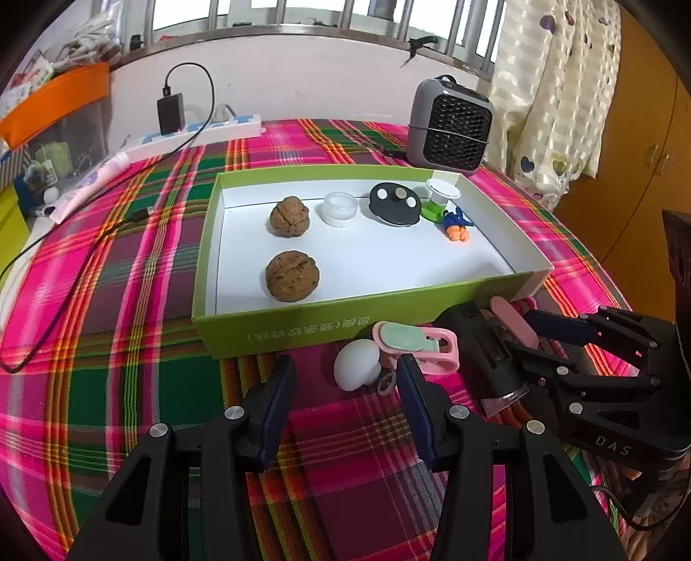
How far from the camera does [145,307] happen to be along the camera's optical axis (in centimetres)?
13.5

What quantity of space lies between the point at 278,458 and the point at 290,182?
0.199 m

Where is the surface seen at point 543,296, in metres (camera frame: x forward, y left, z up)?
(0.192, -0.179, -0.003)

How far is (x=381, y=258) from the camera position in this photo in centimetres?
18.8

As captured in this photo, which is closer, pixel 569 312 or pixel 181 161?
pixel 569 312

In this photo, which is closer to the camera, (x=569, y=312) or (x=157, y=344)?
(x=157, y=344)

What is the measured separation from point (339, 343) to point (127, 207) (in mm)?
262

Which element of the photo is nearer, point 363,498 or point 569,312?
point 363,498

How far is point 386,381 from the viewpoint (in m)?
0.124

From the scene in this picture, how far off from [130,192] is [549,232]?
543 mm

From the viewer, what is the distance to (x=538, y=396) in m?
0.128

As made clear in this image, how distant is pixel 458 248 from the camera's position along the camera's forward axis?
0.690 feet

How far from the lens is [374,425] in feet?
0.372

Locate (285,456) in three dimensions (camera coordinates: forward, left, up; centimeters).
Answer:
(9.9, 2.6, -7.1)

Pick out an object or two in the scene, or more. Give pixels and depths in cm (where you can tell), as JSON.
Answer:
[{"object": "pink clip", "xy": [415, 343], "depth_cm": 12.1}, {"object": "black disc", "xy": [395, 204], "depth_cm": 21.2}, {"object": "orange-and-blue toy", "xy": [458, 225], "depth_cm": 21.1}, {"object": "white knob", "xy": [356, 365], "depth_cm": 11.0}, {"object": "shallow green box", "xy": [302, 332], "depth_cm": 12.1}, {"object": "small clear jar", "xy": [340, 208]}]

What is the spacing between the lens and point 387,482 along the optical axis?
96 millimetres

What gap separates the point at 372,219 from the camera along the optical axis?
0.716 feet

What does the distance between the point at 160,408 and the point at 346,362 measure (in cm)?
9.7
